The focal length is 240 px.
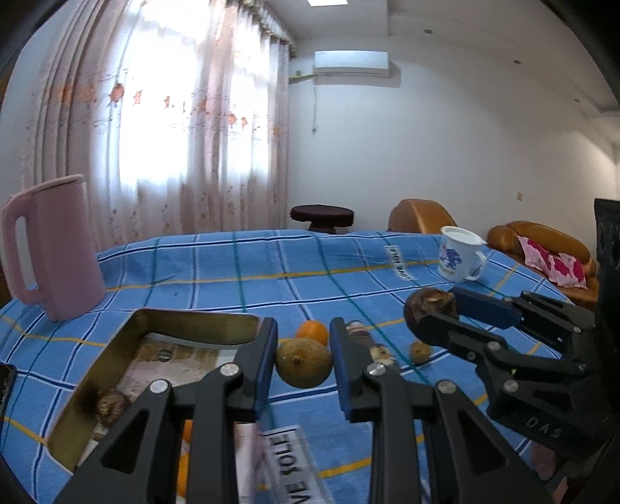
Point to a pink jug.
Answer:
(54, 248)

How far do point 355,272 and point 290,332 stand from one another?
0.670 ft

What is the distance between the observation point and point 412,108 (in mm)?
1928

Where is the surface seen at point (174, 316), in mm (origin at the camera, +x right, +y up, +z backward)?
(-136, -54, -221)

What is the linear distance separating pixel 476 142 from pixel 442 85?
29.49 inches

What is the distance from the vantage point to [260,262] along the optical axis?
16.09 inches

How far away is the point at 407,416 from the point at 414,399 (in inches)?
0.54

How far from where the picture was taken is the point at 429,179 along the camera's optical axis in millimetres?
2167

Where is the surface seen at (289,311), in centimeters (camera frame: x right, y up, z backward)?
(-1.8, -6.2, -31.5)

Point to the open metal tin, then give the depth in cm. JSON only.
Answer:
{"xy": [194, 322], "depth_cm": 22.5}

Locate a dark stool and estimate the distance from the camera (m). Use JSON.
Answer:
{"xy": [322, 217], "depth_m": 2.067}

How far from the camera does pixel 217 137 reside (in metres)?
1.316

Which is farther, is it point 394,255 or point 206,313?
point 394,255

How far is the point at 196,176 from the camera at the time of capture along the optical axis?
1223 millimetres

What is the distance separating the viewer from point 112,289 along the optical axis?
0.322 m

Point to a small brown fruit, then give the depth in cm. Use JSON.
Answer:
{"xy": [421, 351], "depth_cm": 21.6}

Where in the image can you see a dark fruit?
(111,403)

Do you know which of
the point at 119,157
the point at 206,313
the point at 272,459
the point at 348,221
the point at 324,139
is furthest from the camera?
the point at 324,139

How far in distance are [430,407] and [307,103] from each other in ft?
9.261

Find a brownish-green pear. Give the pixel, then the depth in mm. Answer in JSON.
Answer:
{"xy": [304, 367], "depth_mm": 97}

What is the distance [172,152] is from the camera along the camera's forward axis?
3.452 feet

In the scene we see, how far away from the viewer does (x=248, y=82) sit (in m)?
1.482

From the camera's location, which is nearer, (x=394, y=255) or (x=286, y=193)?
(x=394, y=255)
